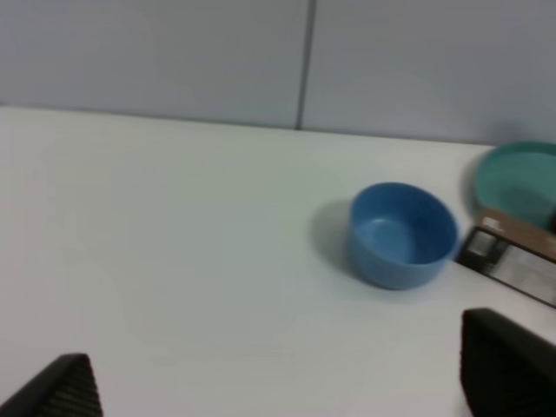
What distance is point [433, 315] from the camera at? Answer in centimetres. I'd say 54.0 centimetres.
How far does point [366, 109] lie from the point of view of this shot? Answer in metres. Point [366, 109] sits about 0.693 metres away.
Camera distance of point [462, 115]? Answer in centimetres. 69.7 centimetres.
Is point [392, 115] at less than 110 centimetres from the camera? yep
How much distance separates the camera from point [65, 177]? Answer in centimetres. Depth: 58.6 centimetres.
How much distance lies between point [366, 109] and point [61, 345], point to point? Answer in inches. They're about 17.9 inches apart.
